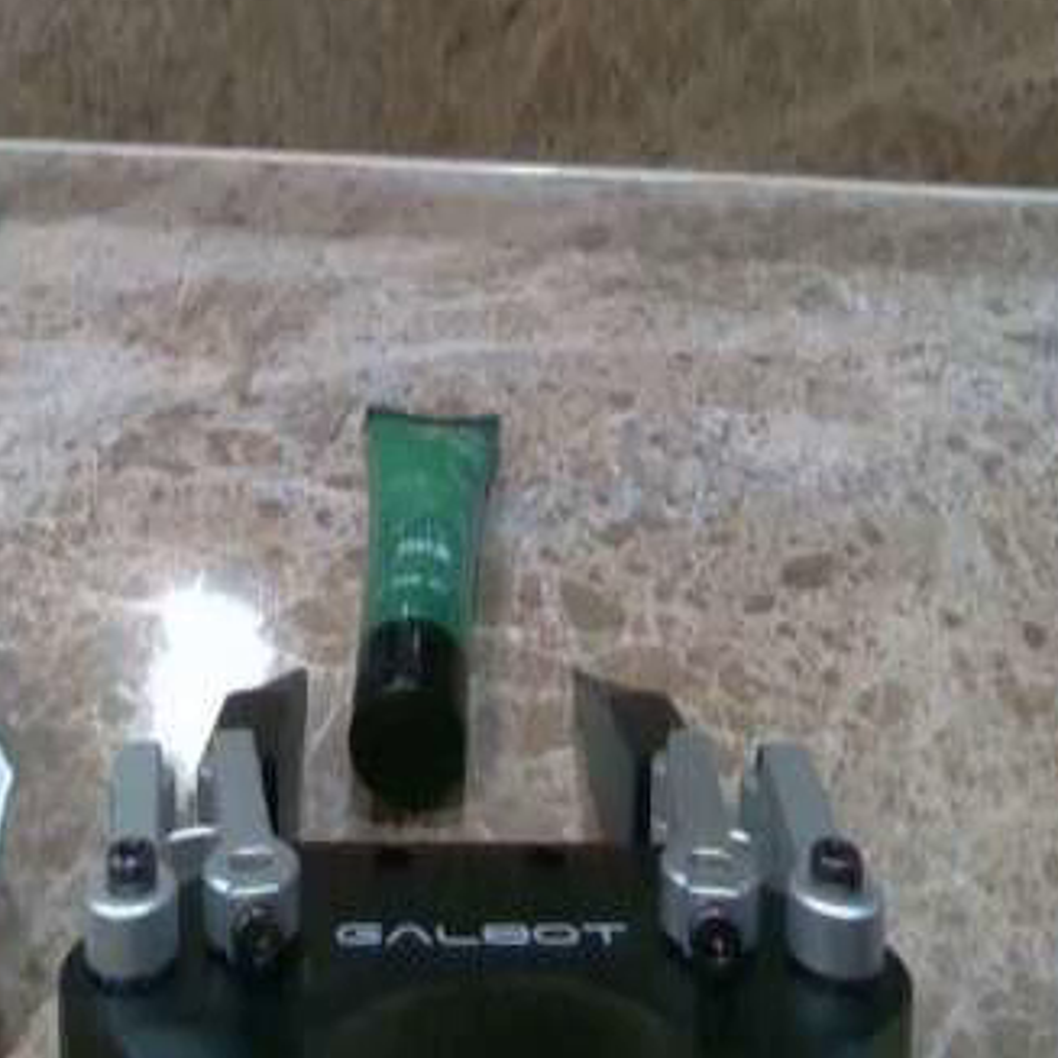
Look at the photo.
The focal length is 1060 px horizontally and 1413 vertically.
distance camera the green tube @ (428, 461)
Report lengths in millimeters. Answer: 266 mm
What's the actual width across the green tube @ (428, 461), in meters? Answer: 0.024 m
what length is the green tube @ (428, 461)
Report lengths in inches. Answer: 3.4 in
